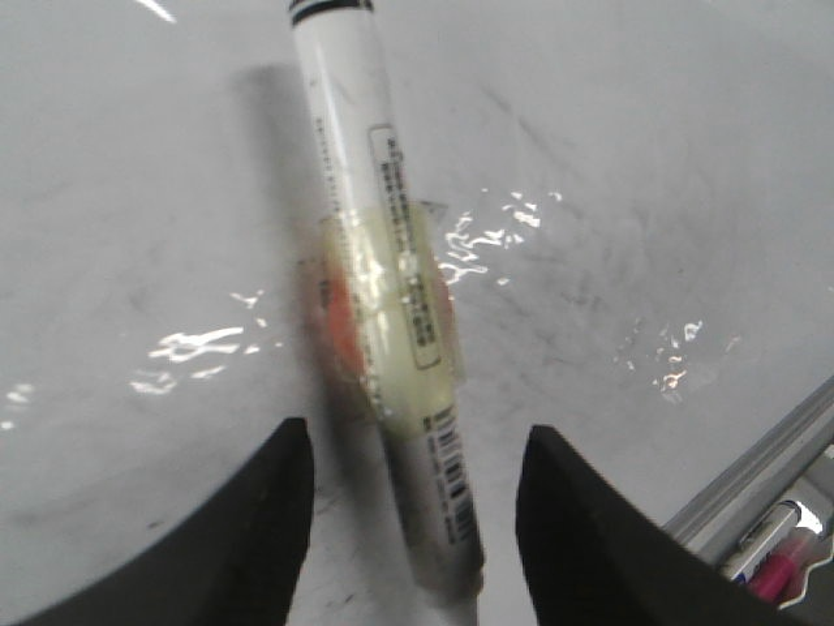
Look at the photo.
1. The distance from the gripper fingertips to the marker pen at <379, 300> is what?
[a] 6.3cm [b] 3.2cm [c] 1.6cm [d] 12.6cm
b
